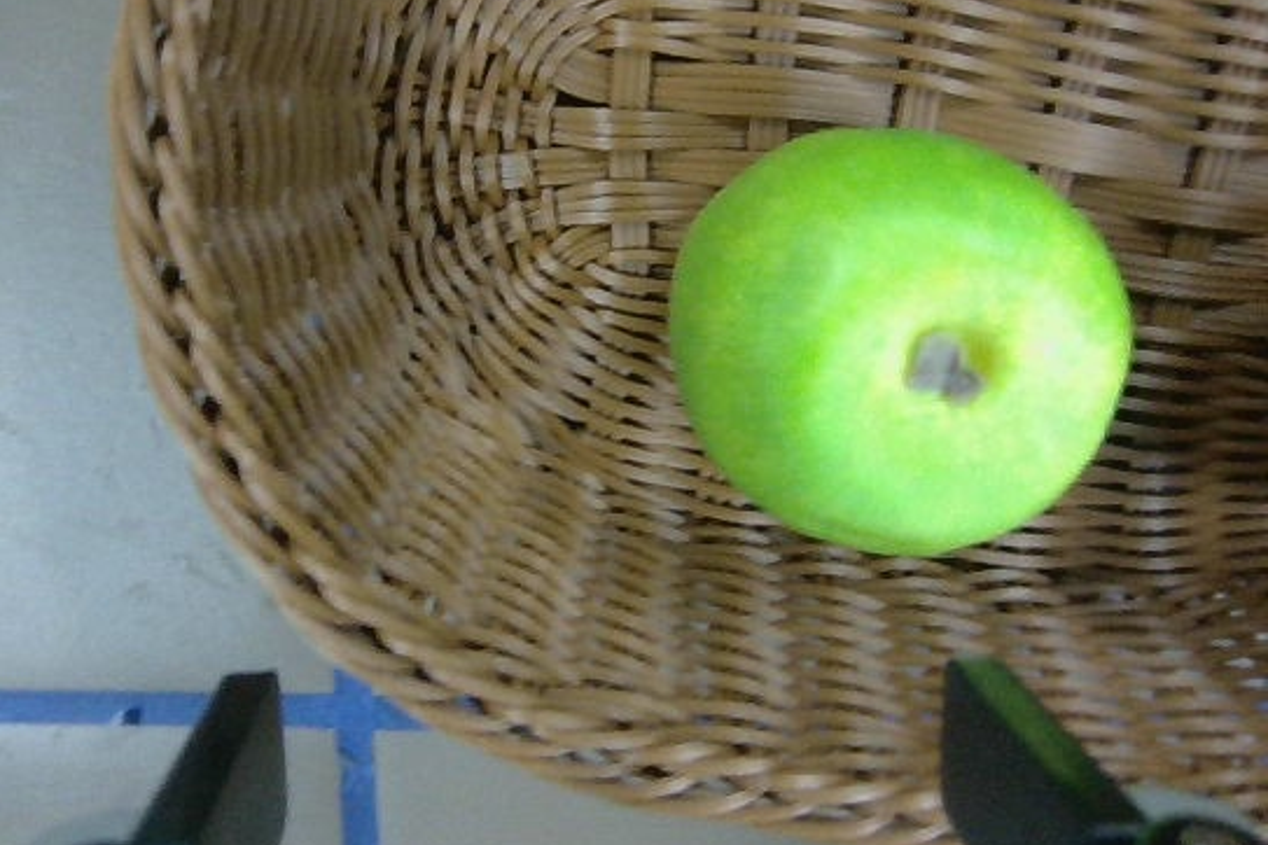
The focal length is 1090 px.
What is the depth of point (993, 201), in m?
0.179
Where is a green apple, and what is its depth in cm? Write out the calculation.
Position in the image: (902, 327)
Edges: (675, 267), (1112, 413)
Size in the image = √((1112 − 675)² + (413 − 267)²) = 461 px
True size ≈ 7.8 cm
Depth = focal length × true size ÷ size in the image = 1090 × 7.8 ÷ 461 = 18.4 cm
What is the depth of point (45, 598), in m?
0.277
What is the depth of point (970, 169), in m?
0.183
